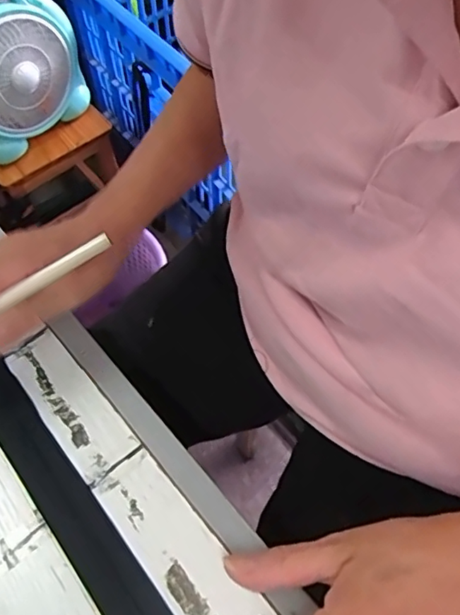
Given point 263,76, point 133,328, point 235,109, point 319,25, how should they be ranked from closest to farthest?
point 319,25, point 263,76, point 235,109, point 133,328

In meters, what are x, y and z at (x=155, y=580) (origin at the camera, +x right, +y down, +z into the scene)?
(-0.044, 0.154, 0.326)

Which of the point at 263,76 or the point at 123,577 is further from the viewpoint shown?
the point at 123,577

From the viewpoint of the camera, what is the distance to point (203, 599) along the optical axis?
31.9 cm

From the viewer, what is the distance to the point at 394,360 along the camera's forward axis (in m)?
0.314

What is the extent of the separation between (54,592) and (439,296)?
0.263 meters

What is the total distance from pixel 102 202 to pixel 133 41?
0.619 m

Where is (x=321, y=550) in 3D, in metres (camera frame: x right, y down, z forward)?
(0.048, 0.131, 0.319)

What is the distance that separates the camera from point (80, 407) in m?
0.367

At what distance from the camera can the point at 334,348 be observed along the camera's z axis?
1.200 ft

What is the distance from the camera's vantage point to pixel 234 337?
21.16 inches

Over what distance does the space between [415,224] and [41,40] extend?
833 millimetres

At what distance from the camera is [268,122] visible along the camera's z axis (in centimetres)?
27.0

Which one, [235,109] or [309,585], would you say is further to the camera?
[309,585]

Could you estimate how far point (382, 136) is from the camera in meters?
0.222

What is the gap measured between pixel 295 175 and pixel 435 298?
8.9 cm

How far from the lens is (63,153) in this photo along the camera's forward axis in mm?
896

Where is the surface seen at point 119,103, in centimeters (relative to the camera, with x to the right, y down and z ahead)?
(-23.0, -42.3, 107.9)

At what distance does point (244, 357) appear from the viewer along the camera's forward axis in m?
0.542

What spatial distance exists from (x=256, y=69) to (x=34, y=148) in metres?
0.735

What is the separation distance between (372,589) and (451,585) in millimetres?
40

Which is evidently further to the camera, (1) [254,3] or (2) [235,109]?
(2) [235,109]

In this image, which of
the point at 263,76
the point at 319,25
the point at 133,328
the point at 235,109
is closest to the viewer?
the point at 319,25
